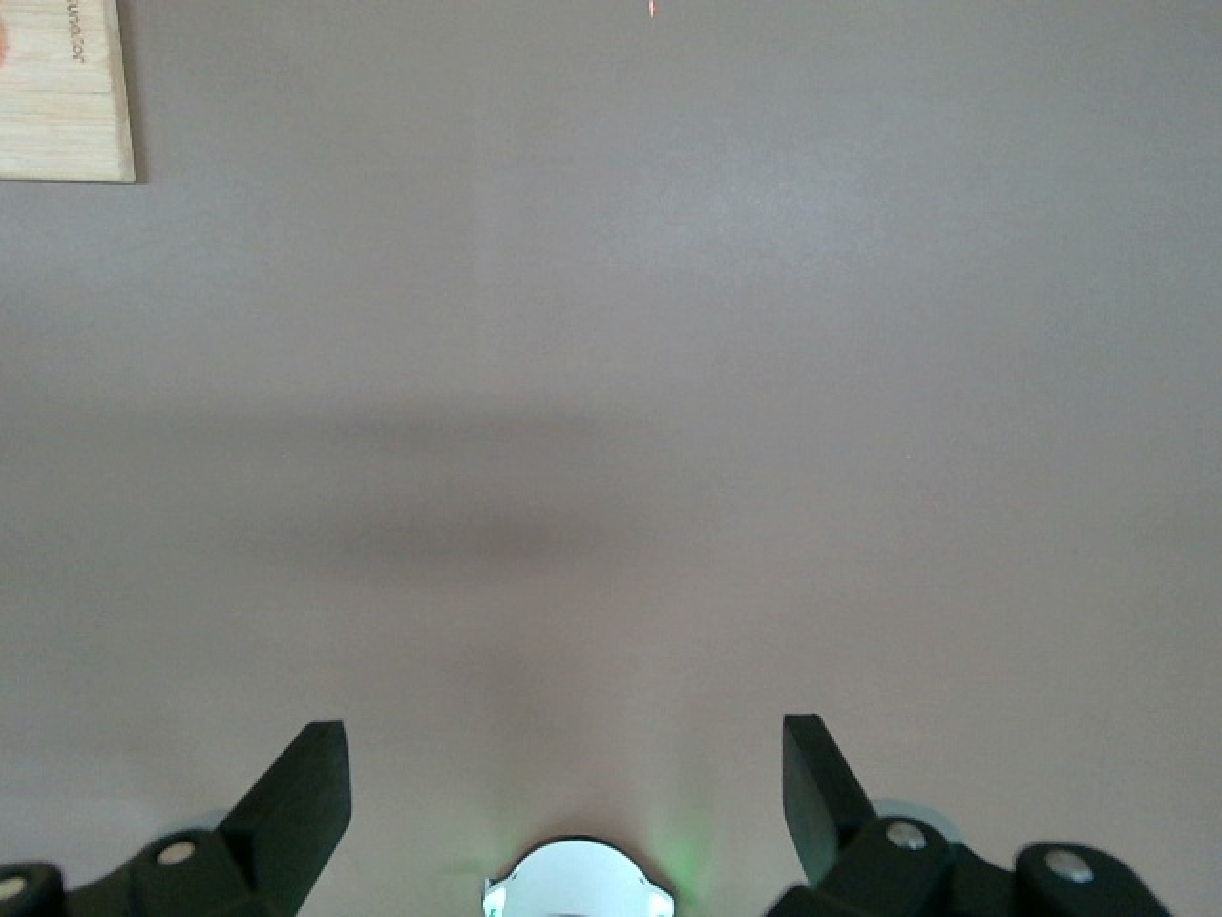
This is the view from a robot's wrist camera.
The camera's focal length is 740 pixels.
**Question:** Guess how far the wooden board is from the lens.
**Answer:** ~57.4 cm

